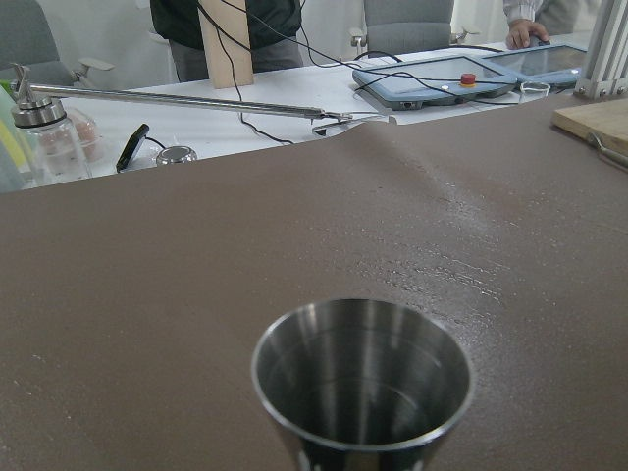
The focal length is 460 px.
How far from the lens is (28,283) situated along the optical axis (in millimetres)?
341

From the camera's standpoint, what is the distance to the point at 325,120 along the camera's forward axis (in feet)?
2.711

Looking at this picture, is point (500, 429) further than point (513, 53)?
No

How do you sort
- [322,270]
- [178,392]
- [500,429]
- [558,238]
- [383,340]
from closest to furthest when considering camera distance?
[383,340] → [500,429] → [178,392] → [322,270] → [558,238]

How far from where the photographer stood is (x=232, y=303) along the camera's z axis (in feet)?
1.036

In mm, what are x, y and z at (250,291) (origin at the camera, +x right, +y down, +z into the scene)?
(-45, 38, 326)

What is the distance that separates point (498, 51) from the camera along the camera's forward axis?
1.197 meters

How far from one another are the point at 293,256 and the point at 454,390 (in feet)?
0.703

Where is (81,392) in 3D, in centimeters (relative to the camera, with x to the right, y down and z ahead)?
(-13.3, 8.8, 26.0)

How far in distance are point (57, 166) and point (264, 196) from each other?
0.255m

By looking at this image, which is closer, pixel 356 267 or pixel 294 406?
pixel 294 406

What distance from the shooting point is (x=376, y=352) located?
17.8cm

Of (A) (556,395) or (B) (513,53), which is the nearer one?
(A) (556,395)

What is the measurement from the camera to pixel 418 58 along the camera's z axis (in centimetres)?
117.4

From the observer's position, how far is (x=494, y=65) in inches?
40.51

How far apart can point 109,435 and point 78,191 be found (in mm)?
293

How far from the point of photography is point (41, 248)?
376mm

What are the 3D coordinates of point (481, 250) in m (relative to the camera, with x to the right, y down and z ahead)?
(0.130, 0.010, 0.356)

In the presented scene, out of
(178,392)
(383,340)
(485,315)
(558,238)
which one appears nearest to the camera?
(383,340)

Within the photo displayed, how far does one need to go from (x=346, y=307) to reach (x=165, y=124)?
811mm

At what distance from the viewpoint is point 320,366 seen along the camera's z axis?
180mm

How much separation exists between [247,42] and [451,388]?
3.342 ft

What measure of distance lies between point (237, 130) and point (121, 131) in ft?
0.728
